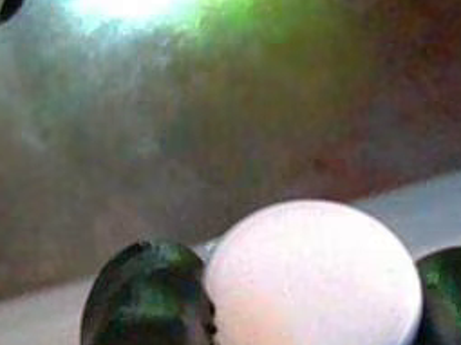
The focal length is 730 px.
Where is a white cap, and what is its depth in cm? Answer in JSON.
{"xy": [311, 282], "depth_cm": 9.1}
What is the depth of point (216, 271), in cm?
9.3
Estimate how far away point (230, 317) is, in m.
0.089
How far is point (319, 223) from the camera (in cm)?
9.5
